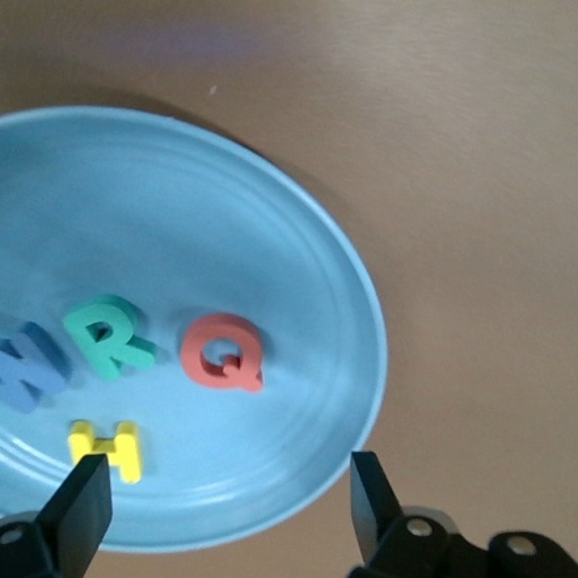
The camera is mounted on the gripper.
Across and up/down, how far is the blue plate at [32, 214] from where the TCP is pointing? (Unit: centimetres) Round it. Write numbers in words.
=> left by seven centimetres, then up by eight centimetres
